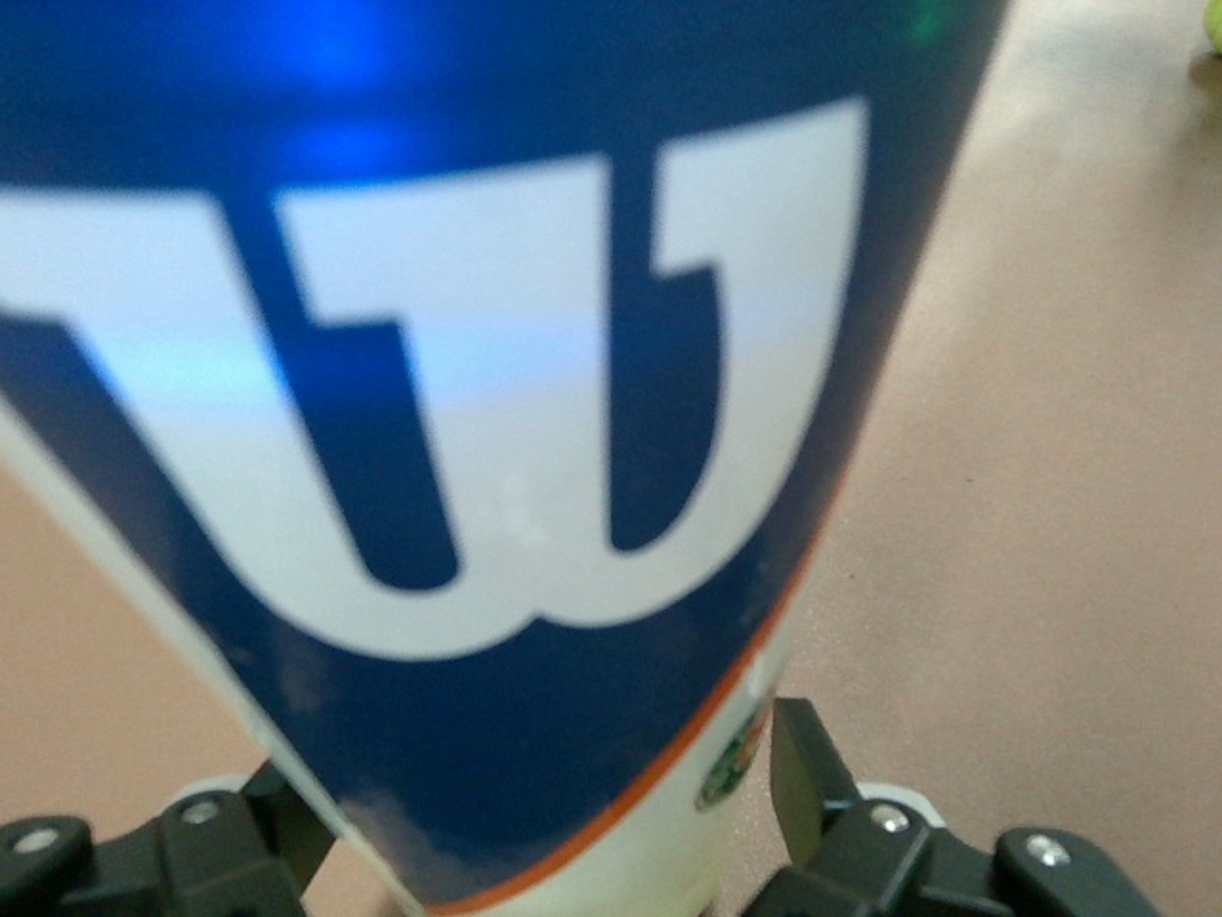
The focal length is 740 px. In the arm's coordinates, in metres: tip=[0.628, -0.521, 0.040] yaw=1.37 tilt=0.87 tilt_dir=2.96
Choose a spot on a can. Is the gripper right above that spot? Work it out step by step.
Can: at (443, 335)
Going straight down, the gripper lands at: (581, 806)
Offset right in the image ≈ 0.002 m
Offset up in the image ≈ -0.026 m (measured parallel to the ground, though from here the point appears above the landing spot)
Image right, in the arm's axes = (cos(yaw), sin(yaw)) = (cos(1.37), sin(1.37)) = (0.199, 0.980)
Image up, in the arm's axes = (-sin(yaw), cos(yaw)) = (-0.980, 0.199)
Move = offset right × image right + offset up × image up = 0.002 × (0.199, 0.980) + (-0.026) × (-0.980, 0.199) = (0.026, -0.003) m
Target = tip + move = (0.628, -0.521) + (0.026, -0.003) = (0.654, -0.524) m
Distance to move = √(0.026² + (-0.003)²) = 0.026 m
Lined up (within 0.02 m)? 0.026 ≥ 0.02, so no
